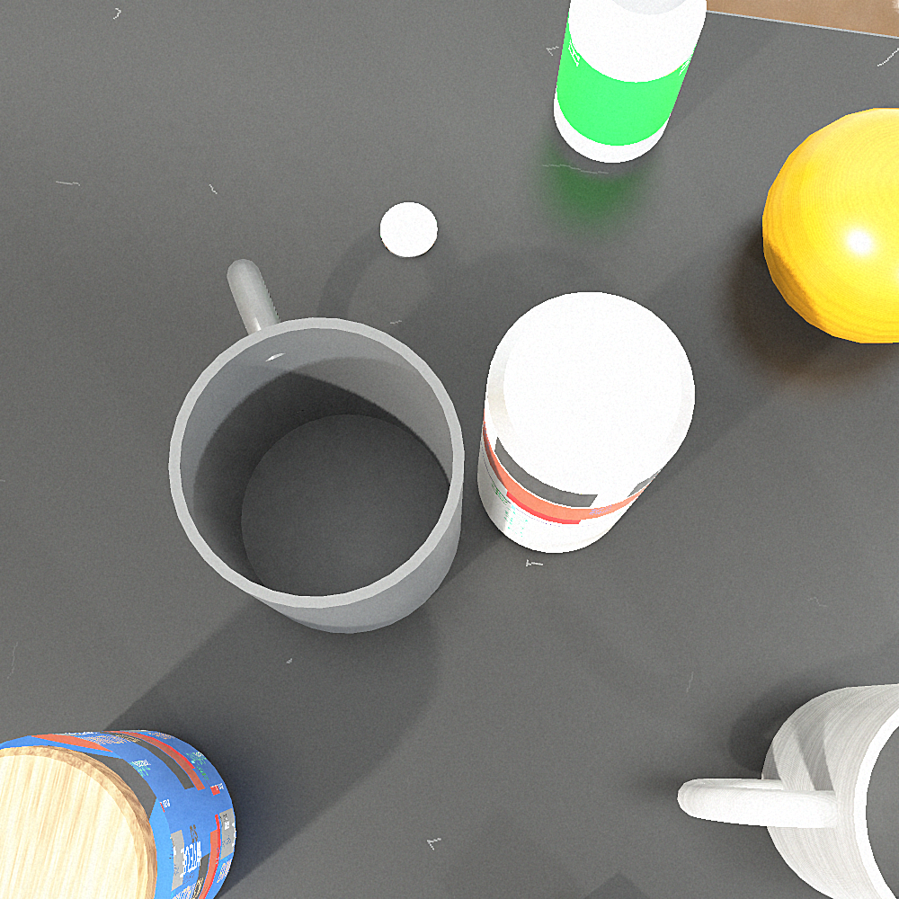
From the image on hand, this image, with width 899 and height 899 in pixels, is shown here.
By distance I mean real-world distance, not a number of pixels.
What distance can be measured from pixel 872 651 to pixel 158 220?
295 millimetres

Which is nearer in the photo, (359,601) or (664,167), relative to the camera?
(359,601)

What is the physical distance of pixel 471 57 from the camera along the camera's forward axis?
0.501 metres

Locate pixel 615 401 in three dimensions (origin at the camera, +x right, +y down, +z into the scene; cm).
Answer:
(4.2, -1.2, 33.8)

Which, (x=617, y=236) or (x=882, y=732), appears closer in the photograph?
(x=882, y=732)

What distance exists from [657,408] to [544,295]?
154 millimetres

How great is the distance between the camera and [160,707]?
455 millimetres

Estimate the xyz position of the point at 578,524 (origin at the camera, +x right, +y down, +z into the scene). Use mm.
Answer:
(38, 22, 392)

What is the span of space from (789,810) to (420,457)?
0.176 meters

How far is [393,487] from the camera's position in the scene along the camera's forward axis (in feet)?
1.528

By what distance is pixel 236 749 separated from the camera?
452 mm

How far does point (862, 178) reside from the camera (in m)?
0.418

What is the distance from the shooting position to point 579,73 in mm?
442

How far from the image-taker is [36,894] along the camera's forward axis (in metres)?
0.322

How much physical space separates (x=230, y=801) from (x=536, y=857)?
10.3 centimetres

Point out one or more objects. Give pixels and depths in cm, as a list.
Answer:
- mug [319,467]: 46.7 cm

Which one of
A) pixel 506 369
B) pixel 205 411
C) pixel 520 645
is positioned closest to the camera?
pixel 506 369

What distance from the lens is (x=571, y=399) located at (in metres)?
0.338
